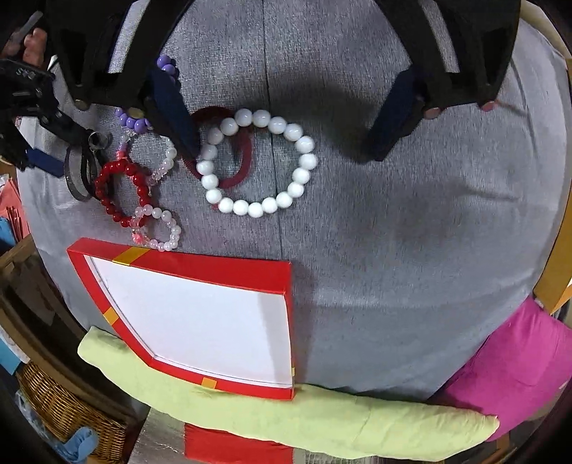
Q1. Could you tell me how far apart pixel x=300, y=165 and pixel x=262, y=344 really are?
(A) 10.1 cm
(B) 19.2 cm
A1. (B) 19.2 cm

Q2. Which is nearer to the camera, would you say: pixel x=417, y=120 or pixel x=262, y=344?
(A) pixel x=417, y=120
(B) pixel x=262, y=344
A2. (A) pixel x=417, y=120

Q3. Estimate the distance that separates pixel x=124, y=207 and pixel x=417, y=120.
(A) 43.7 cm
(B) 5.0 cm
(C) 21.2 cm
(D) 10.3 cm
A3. (C) 21.2 cm

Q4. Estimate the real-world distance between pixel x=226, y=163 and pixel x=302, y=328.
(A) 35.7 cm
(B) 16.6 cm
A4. (B) 16.6 cm

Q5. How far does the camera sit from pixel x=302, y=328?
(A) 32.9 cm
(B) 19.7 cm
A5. (B) 19.7 cm

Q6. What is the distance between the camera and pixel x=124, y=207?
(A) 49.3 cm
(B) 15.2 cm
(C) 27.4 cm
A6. (B) 15.2 cm

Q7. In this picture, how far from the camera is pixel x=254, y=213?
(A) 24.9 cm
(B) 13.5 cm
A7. (B) 13.5 cm

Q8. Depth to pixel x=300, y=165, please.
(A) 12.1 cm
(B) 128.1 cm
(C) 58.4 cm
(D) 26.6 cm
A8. (A) 12.1 cm

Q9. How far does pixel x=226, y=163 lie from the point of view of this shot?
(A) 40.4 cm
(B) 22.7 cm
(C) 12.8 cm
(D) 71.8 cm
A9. (C) 12.8 cm

